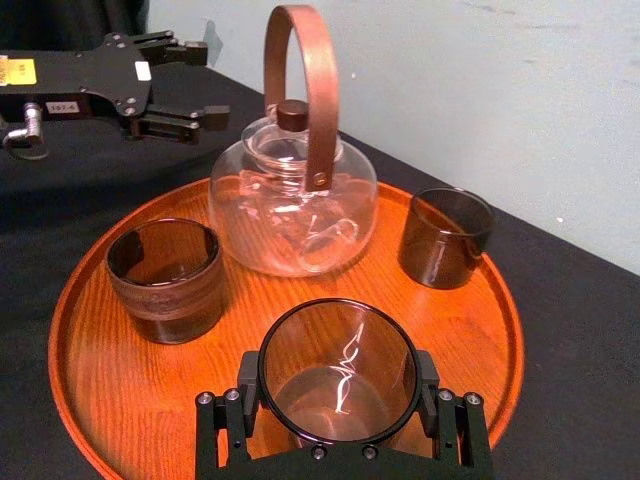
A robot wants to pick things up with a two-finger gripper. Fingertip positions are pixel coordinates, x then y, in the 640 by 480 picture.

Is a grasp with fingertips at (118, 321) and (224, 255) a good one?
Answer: Yes

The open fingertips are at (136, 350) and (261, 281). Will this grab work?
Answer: No

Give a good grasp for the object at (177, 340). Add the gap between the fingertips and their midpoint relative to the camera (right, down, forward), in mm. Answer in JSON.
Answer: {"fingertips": [[101, 299], [236, 265]], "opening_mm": 90, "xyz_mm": [-104, 25, 272]}

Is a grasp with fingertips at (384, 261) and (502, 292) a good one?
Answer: No

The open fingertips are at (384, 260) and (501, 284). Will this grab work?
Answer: No

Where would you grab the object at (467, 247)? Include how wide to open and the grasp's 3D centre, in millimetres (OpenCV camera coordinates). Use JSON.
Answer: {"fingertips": [[392, 222], [497, 253]], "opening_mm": 88, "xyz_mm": [100, -7, 327]}

